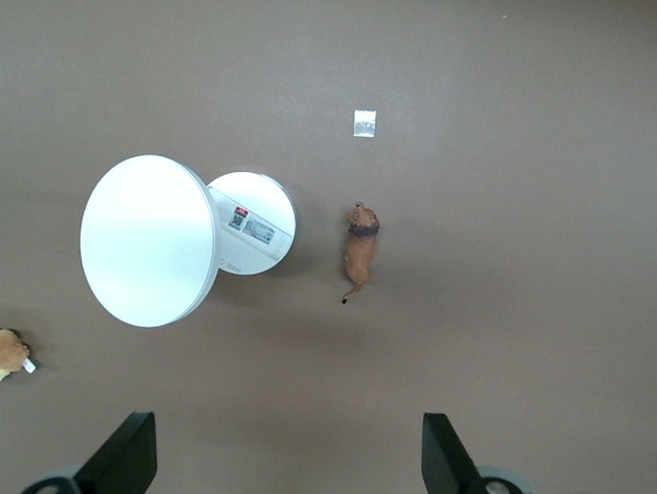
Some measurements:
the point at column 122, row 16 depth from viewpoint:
50.3 cm
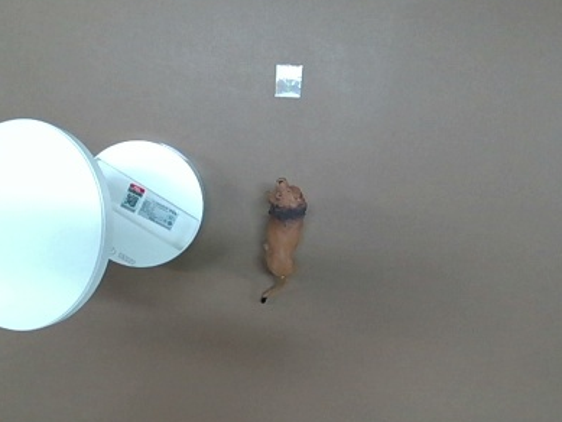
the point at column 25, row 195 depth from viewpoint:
29.3 cm
